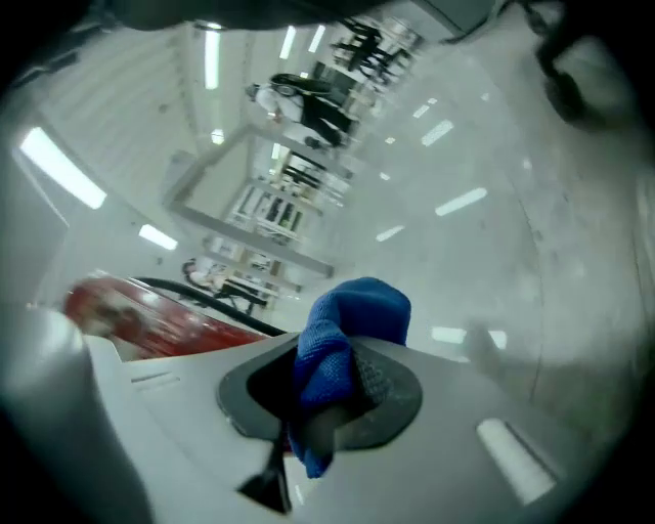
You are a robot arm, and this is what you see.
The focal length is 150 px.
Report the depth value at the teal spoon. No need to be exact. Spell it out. Can't see any teal spoon.
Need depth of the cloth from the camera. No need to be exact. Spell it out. Ten centimetres.
